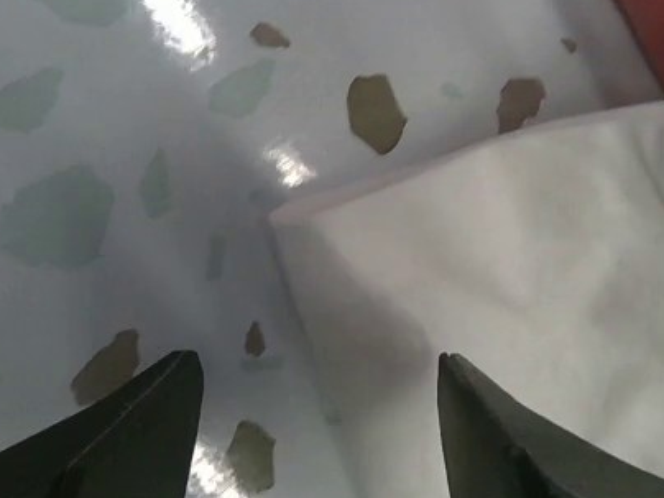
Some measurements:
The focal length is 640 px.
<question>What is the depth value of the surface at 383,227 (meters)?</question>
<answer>It's about 0.151 m away.</answer>
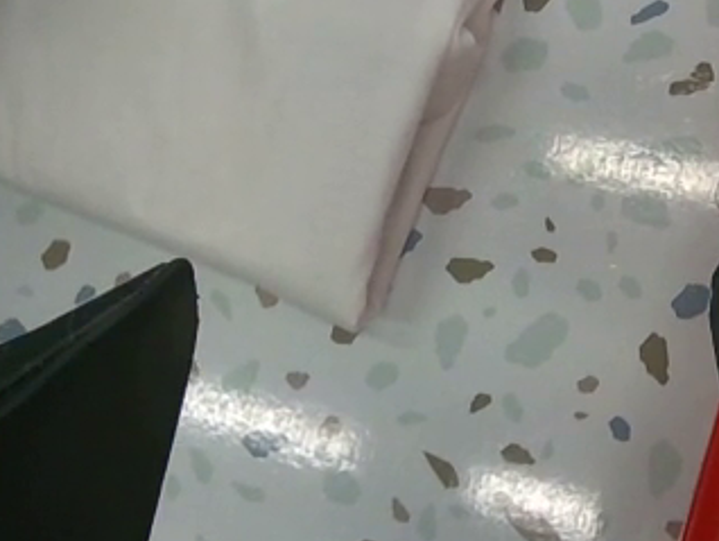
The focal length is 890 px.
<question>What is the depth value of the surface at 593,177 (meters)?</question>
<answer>It's about 0.351 m away.</answer>
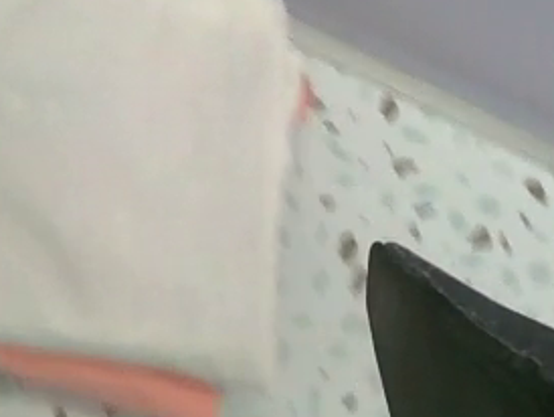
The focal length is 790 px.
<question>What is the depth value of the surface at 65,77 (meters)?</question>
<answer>It's about 0.407 m away.</answer>
